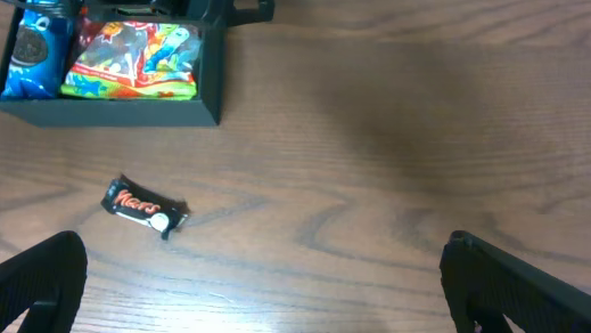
L/R offset to the Oreo packet at x=131, y=202 ... left 126 millimeters
the Oreo packet at x=131, y=202 distance along gripper axis ... 220 millimeters
